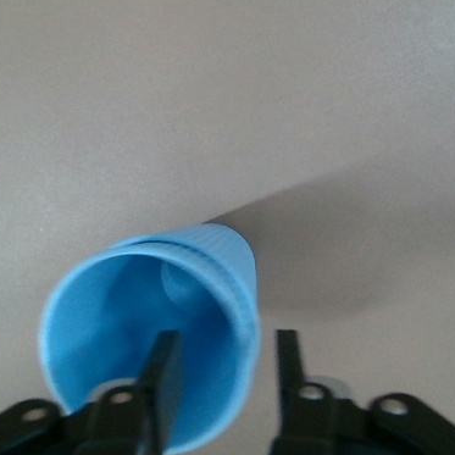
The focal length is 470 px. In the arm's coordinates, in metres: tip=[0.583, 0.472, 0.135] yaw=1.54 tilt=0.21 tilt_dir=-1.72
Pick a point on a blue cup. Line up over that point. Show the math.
Blue cup: at (90, 343)
Where the gripper would land: (231, 347)
Offset right in the image ≈ -0.061 m
Offset up in the image ≈ -0.007 m
Image right, in the arm's axes = (cos(yaw), sin(yaw)) = (cos(1.54), sin(1.54)) = (0.031, 1.000)
Image up, in the arm's axes = (-sin(yaw), cos(yaw)) = (-1.000, 0.031)
Move = offset right · image right + offset up · image up = -0.061 · (0.031, 1.000) + (-0.007) · (-1.000, 0.031) = (0.005, -0.061) m
Goal = tip + move = (0.583, 0.472) + (0.005, -0.061) = (0.588, 0.411) m
Length of the move = √(0.005² + (-0.061)²) = 0.061 m
Lined up already (within 0.02 m)? 0.061 ≥ 0.02, so no
